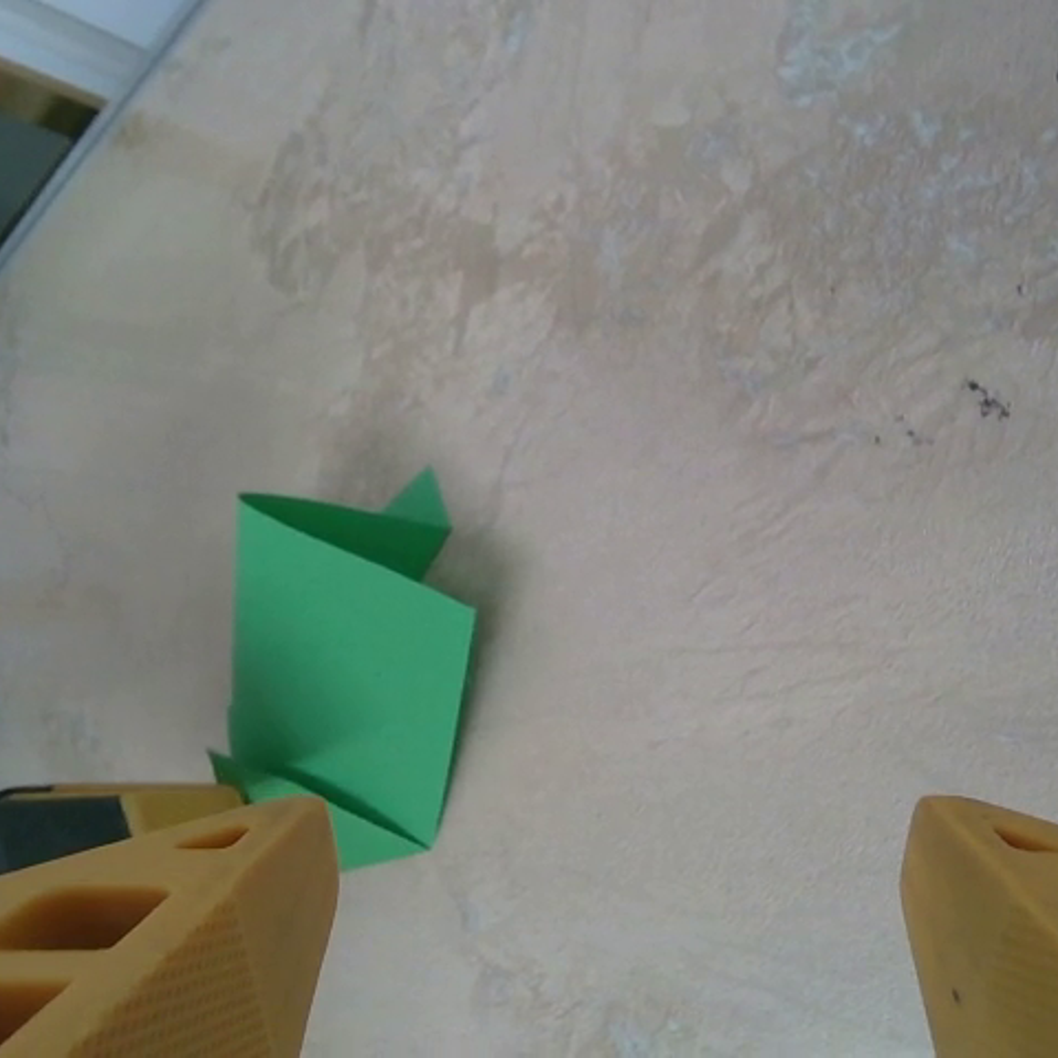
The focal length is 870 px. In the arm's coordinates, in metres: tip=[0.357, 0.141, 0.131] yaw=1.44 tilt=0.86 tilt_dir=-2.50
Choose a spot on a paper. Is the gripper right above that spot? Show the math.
Paper: pixel (349, 664)
Going straight down, the gripper lands at: (976, 730)
Error right in the picture ≈ -0.197 m
Error up in the picture ≈ 0.008 m
Picture right, in the arm's axes = (cos(yaw), sin(yaw)) = (cos(1.44), sin(1.44)) = (0.130, 0.991)
Picture up, in the arm's axes = (-sin(yaw), cos(yaw)) = (-0.991, 0.130)
Move = error right * picture right + error up * picture up = -0.197 * (0.130, 0.991) + 0.008 * (-0.991, 0.130) = (-0.034, -0.194) m
Goal = tip + move = (0.357, 0.141) + (-0.034, -0.194) = (0.323, -0.053) m
Length of the move = sqrt((-0.034)^2 + (-0.194)^2) = 0.197 m
Lined up (within 0.02 m)? 0.197 >= 0.02, so no
